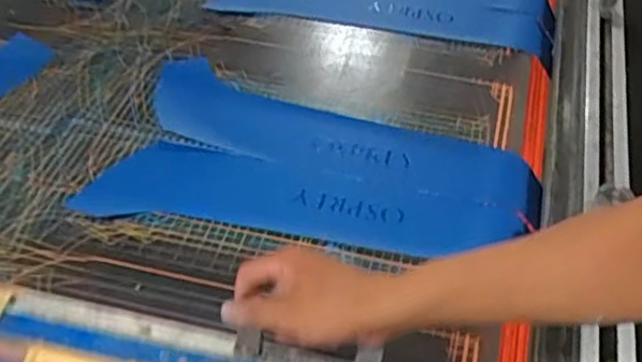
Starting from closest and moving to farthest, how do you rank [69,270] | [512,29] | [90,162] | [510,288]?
[510,288]
[69,270]
[90,162]
[512,29]

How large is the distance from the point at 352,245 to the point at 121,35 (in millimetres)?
469

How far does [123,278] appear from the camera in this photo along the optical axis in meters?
0.656

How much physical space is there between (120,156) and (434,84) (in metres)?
0.383

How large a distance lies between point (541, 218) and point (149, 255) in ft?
1.365

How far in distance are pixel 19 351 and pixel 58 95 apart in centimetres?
41.0

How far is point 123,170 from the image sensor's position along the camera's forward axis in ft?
2.428

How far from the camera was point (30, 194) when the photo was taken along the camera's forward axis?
74.0cm

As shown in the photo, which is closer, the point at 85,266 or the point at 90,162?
the point at 85,266

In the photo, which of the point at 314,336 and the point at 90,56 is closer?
the point at 314,336

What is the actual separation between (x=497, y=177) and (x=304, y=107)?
24.4 centimetres

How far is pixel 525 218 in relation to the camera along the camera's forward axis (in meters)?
0.695

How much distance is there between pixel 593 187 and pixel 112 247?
50.4cm

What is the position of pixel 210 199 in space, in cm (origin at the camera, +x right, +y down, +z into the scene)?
(-11.5, 2.0, 71.0)

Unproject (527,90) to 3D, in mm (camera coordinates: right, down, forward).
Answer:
(253, -110, 806)

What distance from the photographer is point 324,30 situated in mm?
892

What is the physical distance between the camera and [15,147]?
78.7cm

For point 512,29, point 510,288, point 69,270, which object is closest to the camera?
point 510,288

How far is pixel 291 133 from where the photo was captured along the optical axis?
0.772m

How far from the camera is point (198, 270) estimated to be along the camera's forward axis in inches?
26.15

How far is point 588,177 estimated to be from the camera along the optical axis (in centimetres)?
70.6

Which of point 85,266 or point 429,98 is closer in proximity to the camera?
point 85,266

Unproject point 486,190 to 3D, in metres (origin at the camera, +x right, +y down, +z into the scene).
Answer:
(0.180, 0.011, 0.709)
